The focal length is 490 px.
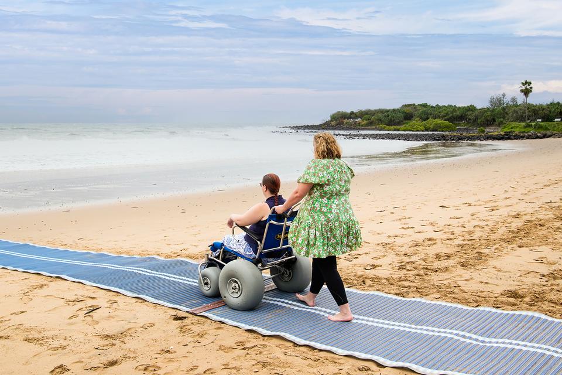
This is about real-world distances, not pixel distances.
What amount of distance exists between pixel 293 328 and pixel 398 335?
2.68 feet

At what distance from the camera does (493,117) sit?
2645 inches

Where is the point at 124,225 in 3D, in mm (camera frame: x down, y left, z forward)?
(695, 2870, 9094)

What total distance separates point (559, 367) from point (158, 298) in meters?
3.33

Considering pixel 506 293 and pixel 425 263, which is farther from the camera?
pixel 425 263

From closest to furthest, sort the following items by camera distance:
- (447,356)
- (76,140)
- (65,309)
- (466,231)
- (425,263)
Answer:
(447,356), (65,309), (425,263), (466,231), (76,140)

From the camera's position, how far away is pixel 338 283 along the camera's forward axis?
4.04 meters

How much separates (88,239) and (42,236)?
0.94 meters

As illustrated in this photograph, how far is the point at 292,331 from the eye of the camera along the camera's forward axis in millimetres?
3895

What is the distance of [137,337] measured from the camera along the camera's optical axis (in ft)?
12.5

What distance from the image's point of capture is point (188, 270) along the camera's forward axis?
18.5 ft

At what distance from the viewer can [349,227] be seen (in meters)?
3.98

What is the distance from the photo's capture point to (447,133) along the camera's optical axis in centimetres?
5388

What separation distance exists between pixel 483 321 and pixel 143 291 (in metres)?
3.15

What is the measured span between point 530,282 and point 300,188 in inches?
107

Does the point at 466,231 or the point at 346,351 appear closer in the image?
the point at 346,351

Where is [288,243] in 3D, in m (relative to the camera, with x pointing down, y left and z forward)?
(0.47, -0.07, 4.19)

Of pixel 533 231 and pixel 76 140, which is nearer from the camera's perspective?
pixel 533 231

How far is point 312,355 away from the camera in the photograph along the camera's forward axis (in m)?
3.49

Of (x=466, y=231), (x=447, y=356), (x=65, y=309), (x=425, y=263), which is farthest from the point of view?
(x=466, y=231)

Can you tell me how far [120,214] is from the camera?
10.1 meters

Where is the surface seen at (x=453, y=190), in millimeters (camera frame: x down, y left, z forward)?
(60, -3929, 11266)

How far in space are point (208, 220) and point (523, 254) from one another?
5468 millimetres
